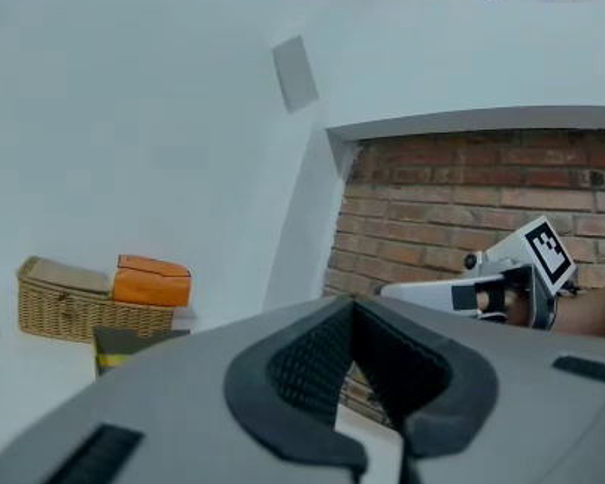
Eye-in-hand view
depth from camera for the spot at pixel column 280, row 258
That's 24.4 in.

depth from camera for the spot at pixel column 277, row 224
That's 24.2 in.

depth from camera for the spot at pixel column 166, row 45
That's 15.7 in.

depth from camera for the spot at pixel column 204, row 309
That's 25.5 in.

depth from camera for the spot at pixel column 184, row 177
That's 21.3 in.

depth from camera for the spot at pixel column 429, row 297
That's 5.7 in.

